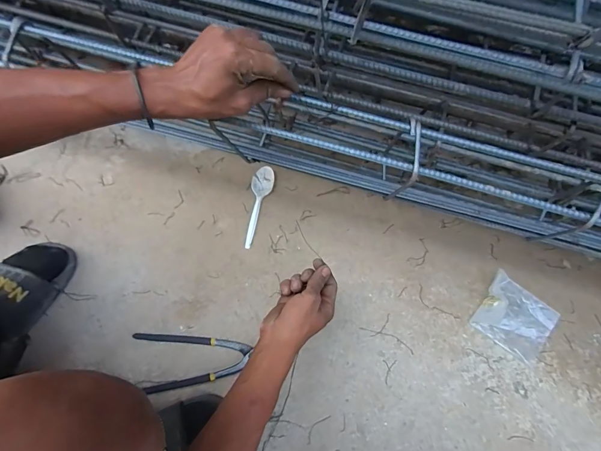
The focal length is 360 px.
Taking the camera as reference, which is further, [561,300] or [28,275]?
[561,300]

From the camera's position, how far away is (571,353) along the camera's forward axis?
0.569m

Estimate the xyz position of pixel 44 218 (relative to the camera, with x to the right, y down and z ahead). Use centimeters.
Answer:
(-45.3, -1.2, 62.9)

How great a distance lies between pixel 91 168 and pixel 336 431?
623mm

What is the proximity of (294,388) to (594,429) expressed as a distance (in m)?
0.450

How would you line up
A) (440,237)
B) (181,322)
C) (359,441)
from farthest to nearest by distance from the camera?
(440,237), (181,322), (359,441)

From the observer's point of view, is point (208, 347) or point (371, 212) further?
point (371, 212)

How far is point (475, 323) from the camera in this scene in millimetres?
579

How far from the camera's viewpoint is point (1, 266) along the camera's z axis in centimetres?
55.6

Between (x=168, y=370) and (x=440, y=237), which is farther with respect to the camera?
(x=440, y=237)

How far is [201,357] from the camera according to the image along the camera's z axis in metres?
0.550

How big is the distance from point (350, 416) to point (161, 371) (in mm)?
294

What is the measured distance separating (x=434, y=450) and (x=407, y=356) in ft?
0.425

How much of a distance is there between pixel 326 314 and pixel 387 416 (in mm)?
201

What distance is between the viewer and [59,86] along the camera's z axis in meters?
0.304

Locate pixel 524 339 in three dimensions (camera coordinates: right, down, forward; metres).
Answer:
(0.358, 0.182, 0.569)

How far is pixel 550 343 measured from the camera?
0.572 metres

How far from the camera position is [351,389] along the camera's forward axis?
54.1 cm

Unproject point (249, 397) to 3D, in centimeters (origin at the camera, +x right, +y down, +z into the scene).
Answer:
(-5.7, 19.1, 39.6)

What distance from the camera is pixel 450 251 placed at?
62.6 cm

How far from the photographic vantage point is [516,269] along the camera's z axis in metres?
0.617

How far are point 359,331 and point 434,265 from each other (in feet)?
0.573

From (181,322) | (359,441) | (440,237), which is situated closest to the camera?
(359,441)
